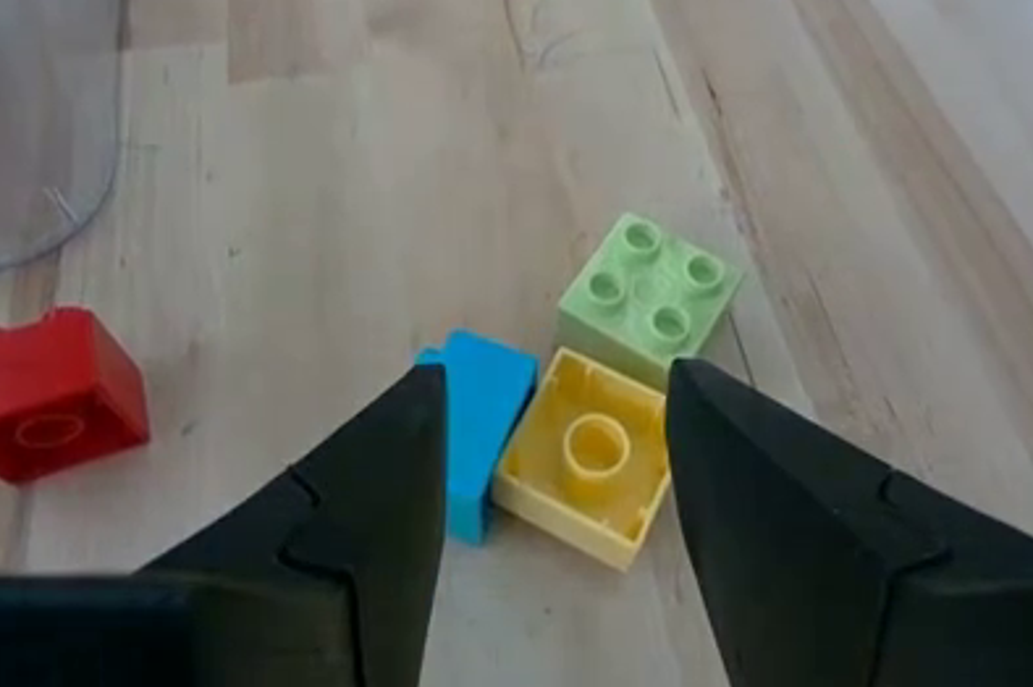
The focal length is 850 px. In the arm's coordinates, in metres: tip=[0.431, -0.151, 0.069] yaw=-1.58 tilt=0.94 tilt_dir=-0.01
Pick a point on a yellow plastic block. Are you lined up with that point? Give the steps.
Yellow plastic block: at (588, 454)
Where the gripper would land if lowered vertically: (534, 557)
Offset right in the image ≈ 0.011 m
Offset up in the image ≈ 0.016 m
Image right, in the arm's axes = (cos(yaw), sin(yaw)) = (cos(-1.58), sin(-1.58)) = (-0.009, -1.000)
Image up, in the arm's axes = (-sin(yaw), cos(yaw)) = (1.000, -0.009)
Move = offset right · image right + offset up · image up = 0.011 · (-0.009, -1.000) + 0.016 · (1.000, -0.009) = (0.016, -0.011) m
New position = tip + move = (0.431, -0.151) + (0.016, -0.011) = (0.447, -0.162) m
Length of the move = √(0.016² + (-0.011)²) = 0.019 m
Lined up (within 0.02 m)? 0.019 < 0.02, so yes
